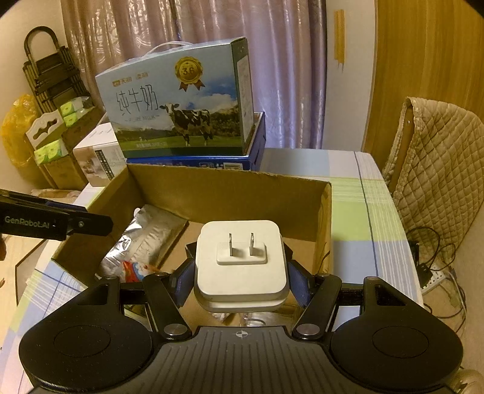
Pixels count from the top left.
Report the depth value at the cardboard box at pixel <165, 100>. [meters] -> 0.332 meters
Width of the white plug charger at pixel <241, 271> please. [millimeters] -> 49 millimeters
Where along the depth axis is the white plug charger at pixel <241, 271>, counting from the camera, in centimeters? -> 11.5 centimeters
